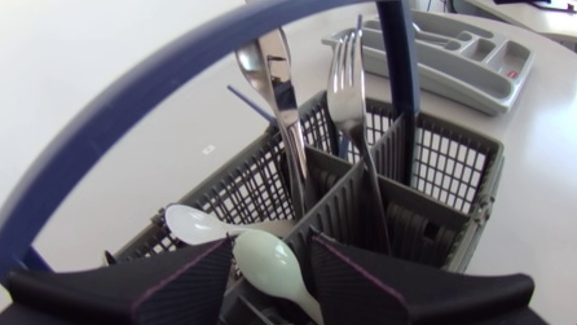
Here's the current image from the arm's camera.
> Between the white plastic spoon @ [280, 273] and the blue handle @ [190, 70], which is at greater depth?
white plastic spoon
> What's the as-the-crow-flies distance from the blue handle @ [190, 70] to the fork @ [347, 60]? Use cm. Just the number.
11.2
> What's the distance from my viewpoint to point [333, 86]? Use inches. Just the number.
6.4
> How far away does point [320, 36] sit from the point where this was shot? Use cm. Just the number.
72.0
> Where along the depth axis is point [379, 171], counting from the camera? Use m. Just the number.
0.185
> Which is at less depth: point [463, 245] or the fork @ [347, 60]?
point [463, 245]
